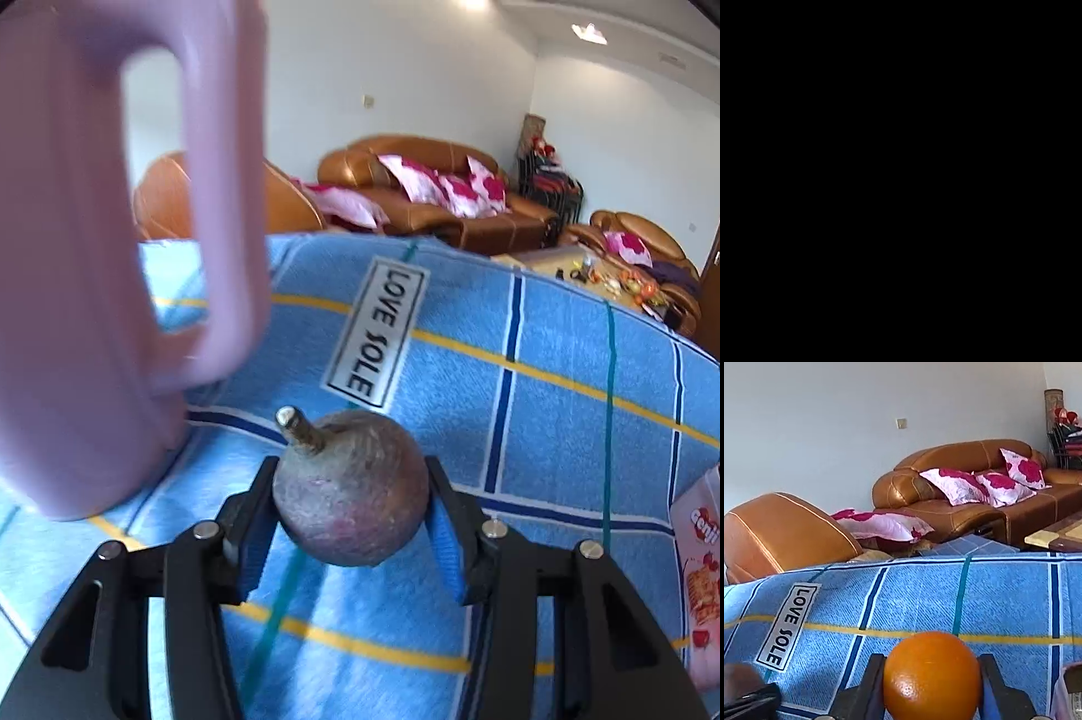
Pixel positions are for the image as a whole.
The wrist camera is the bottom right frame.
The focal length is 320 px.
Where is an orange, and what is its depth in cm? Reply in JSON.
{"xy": [932, 685], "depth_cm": 9.8}
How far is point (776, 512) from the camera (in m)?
1.027
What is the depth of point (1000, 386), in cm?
302.5
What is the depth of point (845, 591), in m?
0.292
